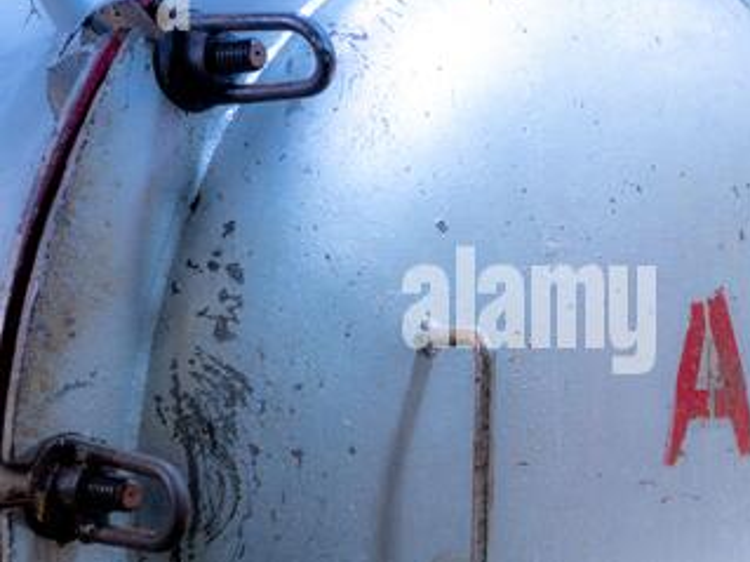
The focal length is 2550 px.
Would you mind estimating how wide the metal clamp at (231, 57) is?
0.2 feet

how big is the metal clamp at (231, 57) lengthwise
0.5 feet

